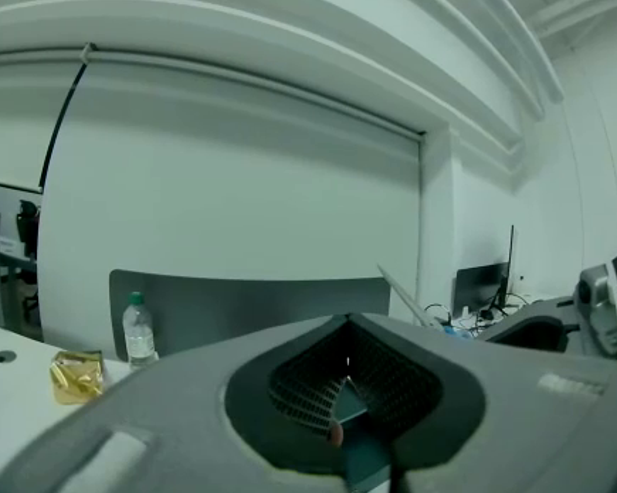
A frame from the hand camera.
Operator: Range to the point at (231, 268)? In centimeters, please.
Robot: Around 81.4 centimeters.
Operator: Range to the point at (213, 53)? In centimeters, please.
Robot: Around 64.0 centimeters.
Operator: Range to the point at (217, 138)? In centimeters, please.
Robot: Around 75.7 centimeters.
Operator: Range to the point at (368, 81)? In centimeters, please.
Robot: Around 72.6 centimeters.
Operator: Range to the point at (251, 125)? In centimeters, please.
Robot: Around 79.3 centimeters.
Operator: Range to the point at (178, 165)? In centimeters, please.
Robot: Around 72.4 centimeters.
